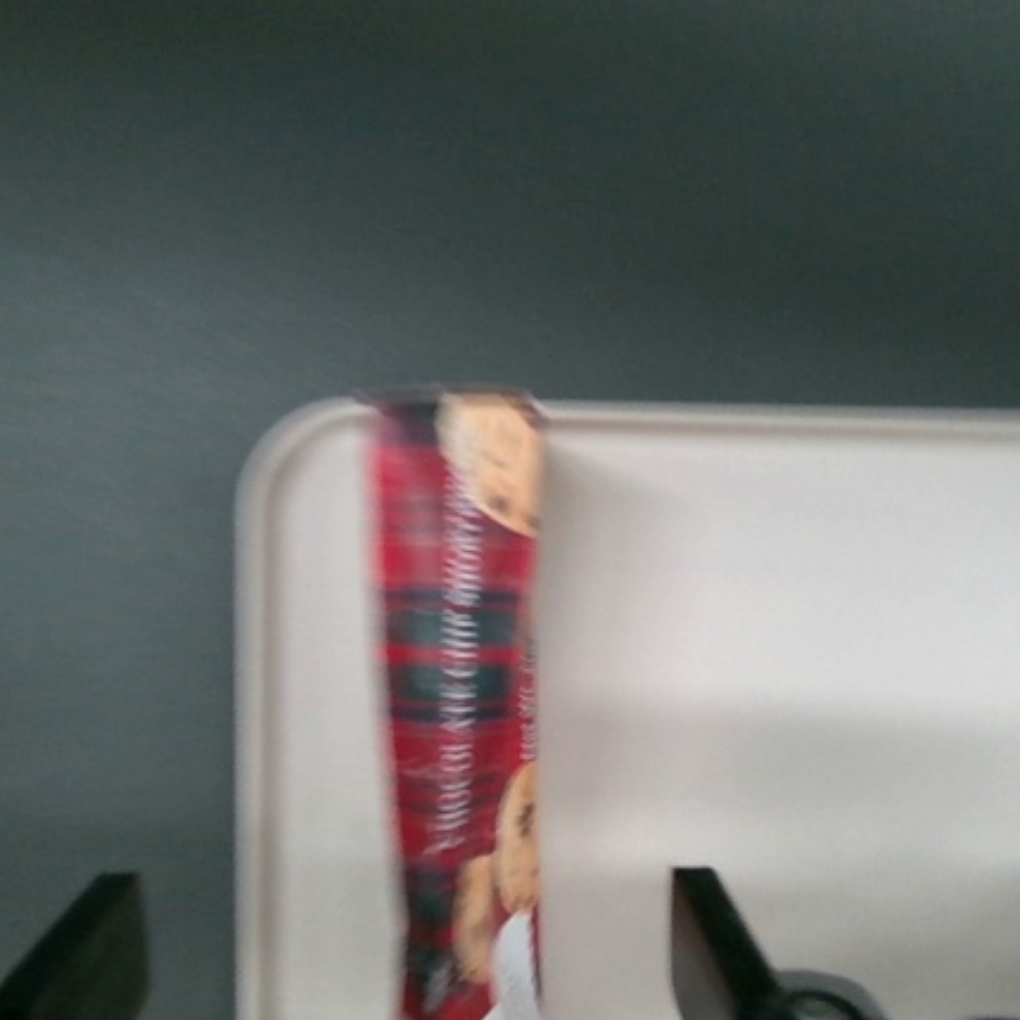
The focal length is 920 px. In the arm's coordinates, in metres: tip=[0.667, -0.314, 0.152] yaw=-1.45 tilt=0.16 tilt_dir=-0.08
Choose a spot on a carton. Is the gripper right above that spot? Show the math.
Carton: pixel (456, 710)
Spot straight below the gripper: (408, 811)
Offset right in the image ≈ 0.011 m
Offset up in the image ≈ 0.023 m
Image right, in the arm's axes = (cos(yaw), sin(yaw)) = (cos(-1.45), sin(-1.45)) = (0.121, -0.993)
Image up, in the arm's axes = (-sin(yaw), cos(yaw)) = (0.993, 0.121)
Move = offset right · image right + offset up · image up = 0.011 · (0.121, -0.993) + 0.023 · (0.993, 0.121) = (0.024, -0.008) m
New position = tip + move = (0.667, -0.314) + (0.024, -0.008) = (0.691, -0.322) m
Length of the move = √(0.024² + (-0.008)²) = 0.025 m
Lined up (within 0.02 m)? 0.025 ≥ 0.02, so no
